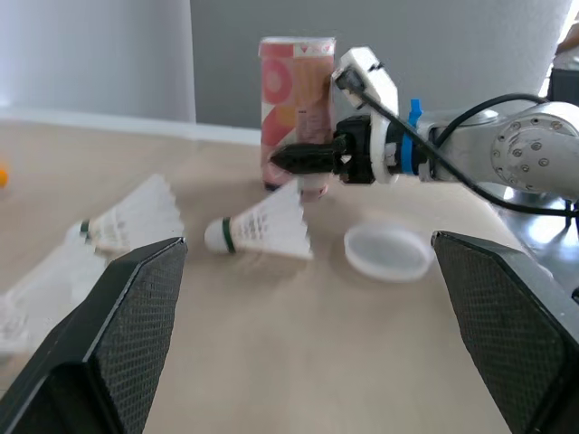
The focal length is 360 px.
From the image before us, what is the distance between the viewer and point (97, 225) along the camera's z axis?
26.0 centimetres

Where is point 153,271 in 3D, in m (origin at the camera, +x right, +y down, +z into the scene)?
(-0.031, 0.012, 0.079)

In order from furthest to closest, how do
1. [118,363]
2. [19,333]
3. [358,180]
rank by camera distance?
[358,180], [19,333], [118,363]

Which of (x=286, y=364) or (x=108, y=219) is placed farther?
(x=108, y=219)

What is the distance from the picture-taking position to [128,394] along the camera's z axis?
0.064 m

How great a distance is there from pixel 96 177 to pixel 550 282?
43.3 cm

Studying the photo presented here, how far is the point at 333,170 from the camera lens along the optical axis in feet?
1.139

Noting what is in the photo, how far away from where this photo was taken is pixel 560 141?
24.0cm

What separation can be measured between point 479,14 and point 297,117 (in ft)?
2.446

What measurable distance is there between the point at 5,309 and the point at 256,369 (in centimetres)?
13.9

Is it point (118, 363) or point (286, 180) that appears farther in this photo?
point (286, 180)

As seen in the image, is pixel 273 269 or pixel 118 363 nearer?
pixel 118 363

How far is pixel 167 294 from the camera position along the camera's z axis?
8.6 centimetres

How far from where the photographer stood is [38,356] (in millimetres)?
57

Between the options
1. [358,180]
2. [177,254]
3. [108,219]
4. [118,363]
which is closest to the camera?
[118,363]

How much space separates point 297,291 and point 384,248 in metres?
0.091

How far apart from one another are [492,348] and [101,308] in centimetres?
7.9

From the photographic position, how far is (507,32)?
2.713 ft

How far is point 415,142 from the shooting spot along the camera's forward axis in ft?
0.953

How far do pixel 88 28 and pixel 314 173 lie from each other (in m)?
0.758

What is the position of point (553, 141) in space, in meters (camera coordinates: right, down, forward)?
(0.181, -0.052, 0.243)

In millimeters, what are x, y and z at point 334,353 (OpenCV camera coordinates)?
(24, 77, 198)

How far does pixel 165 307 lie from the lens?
8.3 cm
